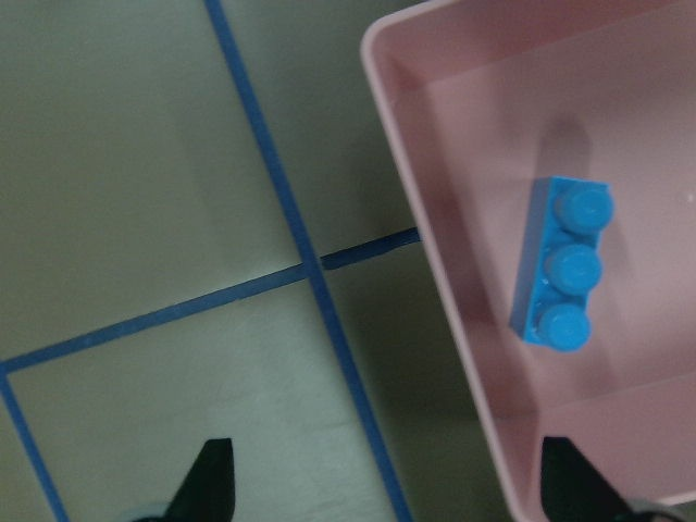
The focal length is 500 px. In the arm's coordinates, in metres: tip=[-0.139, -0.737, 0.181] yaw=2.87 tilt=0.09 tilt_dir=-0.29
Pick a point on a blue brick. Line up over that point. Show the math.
Blue brick: at (569, 214)
Spot straight below the gripper: (392, 321)
Gap right in the image ~ 0.100 m
Gap up in the image ~ 0.071 m
Image right, in the arm's axes = (cos(yaw), sin(yaw)) = (cos(2.87), sin(2.87)) = (-0.963, 0.268)
Image up, in the arm's axes = (-sin(yaw), cos(yaw)) = (-0.268, -0.963)
Move = gap right * image right + gap up * image up = 0.100 * (-0.963, 0.268) + 0.071 * (-0.268, -0.963) = (-0.115, -0.042) m
New position = tip + move = (-0.139, -0.737) + (-0.115, -0.042) = (-0.254, -0.779) m
Length of the move = sqrt((-0.115)**2 + (-0.042)**2) = 0.122 m
Lined up before moving (within 0.02 m)? 0.122 >= 0.02, so no
